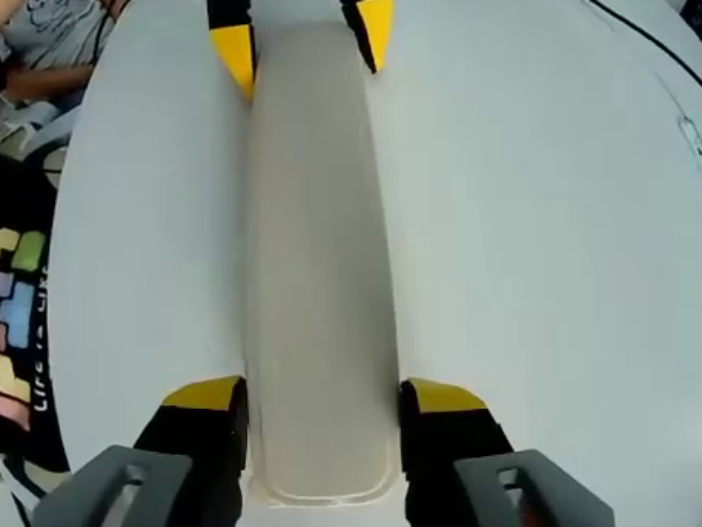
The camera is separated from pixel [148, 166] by 17 centimetres.
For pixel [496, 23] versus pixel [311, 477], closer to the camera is pixel [311, 477].
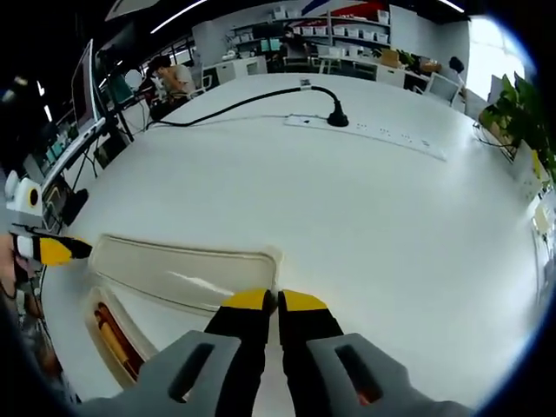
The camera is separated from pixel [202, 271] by 13 centimetres.
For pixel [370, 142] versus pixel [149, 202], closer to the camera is pixel [149, 202].
